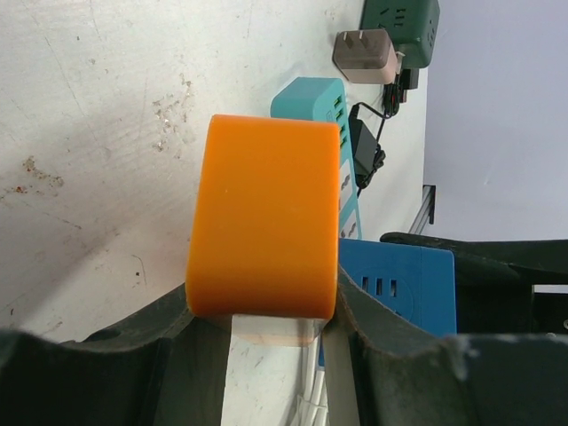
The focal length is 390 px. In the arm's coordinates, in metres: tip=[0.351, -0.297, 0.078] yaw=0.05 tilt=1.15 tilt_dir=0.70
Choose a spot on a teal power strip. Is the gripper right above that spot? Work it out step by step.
Teal power strip: at (311, 99)
Where the gripper would land: (155, 232)
Error right in the image: about 0.102 m
Error up in the image: about 0.060 m
Image right, in the arm's axes = (cos(yaw), sin(yaw)) = (cos(0.05), sin(0.05)) = (0.999, 0.050)
Image up, in the arm's axes = (-sin(yaw), cos(yaw)) = (-0.050, 0.999)
Move = error right * image right + error up * image up = 0.102 * (0.999, 0.050) + 0.060 * (-0.050, 0.999) = (0.099, 0.065) m
Goal = tip + move = (0.351, -0.297) + (0.099, 0.065) = (0.450, -0.232) m
Distance to move = sqrt(0.099^2 + 0.065^2) = 0.118 m
Lined up (within 0.02 m)? 0.118 >= 0.02, so no
